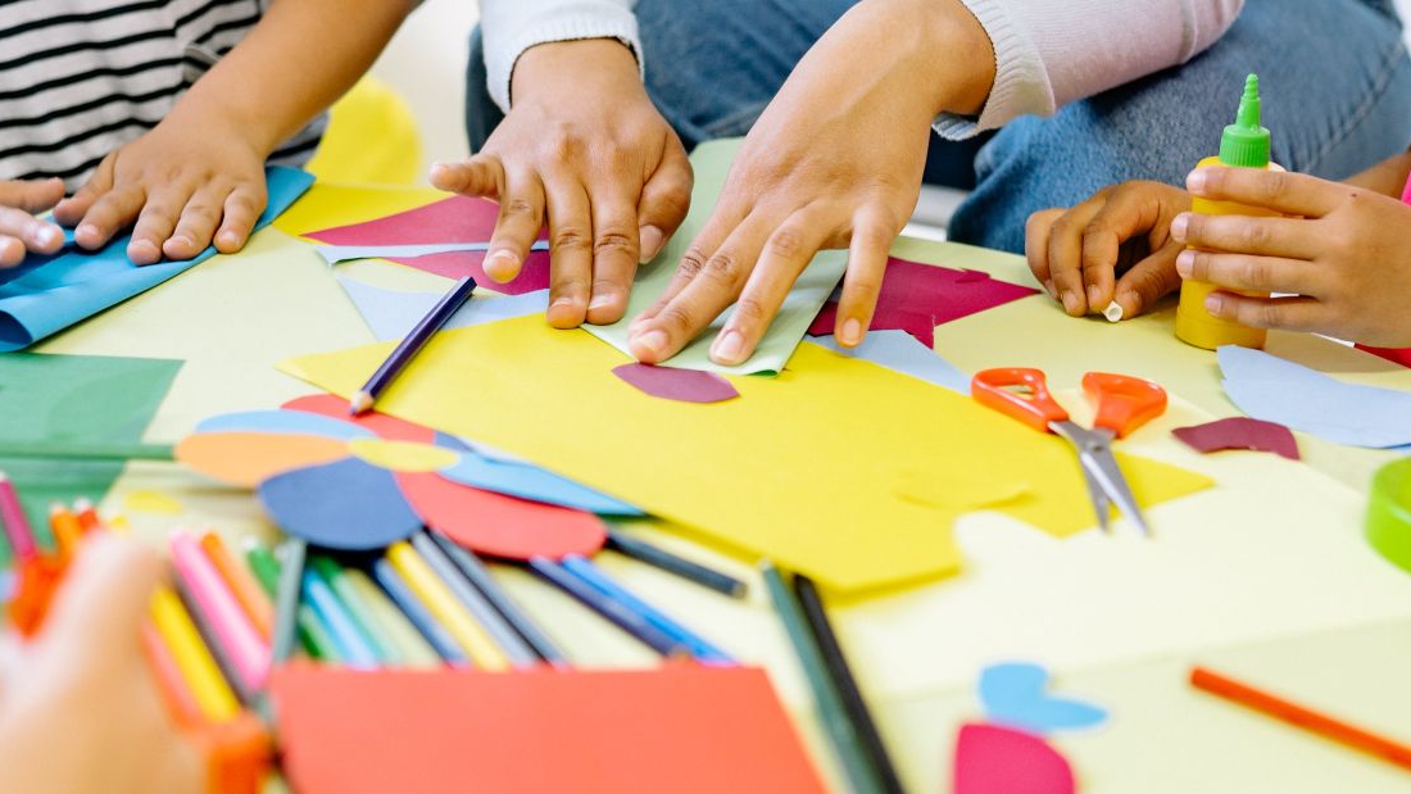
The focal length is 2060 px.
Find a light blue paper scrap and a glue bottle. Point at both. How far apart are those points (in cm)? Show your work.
Light blue paper scrap: at (1352, 408), depth ≈ 72.7 cm
Glue bottle: at (1194, 291), depth ≈ 78.6 cm
Gap in the image plane ≈ 6.0 cm
Depth gap = 78.6 − 72.7 = 5.9 cm
Total distance = √(gap in the image plane² + depth gap²) = √(6.0² + 5.9²) = 8.4 cm
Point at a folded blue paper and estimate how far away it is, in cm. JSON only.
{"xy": [30, 289], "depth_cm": 81.3}
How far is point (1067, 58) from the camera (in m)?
0.96
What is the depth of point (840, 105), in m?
0.89
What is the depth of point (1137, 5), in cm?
98.8
